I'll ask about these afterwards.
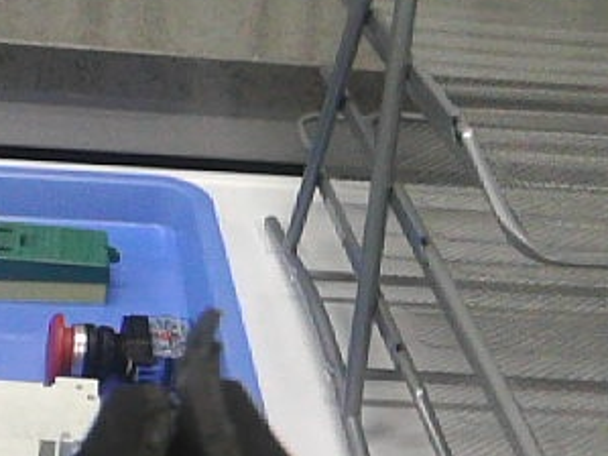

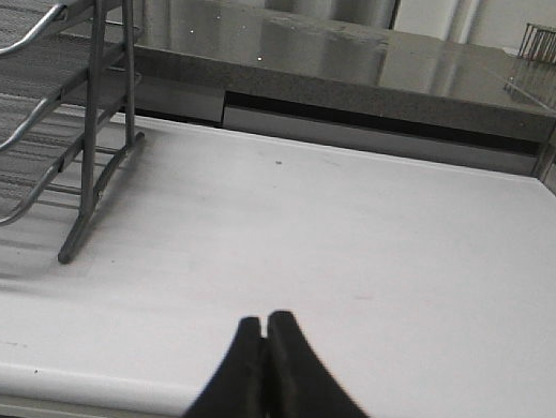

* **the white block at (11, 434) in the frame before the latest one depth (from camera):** 41.7 centimetres.
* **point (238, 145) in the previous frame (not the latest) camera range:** 72.3 centimetres.
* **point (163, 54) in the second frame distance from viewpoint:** 69.4 centimetres.
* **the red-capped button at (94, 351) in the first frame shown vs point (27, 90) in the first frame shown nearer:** The red-capped button at (94, 351) in the first frame shown.
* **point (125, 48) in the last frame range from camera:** 54.6 centimetres.
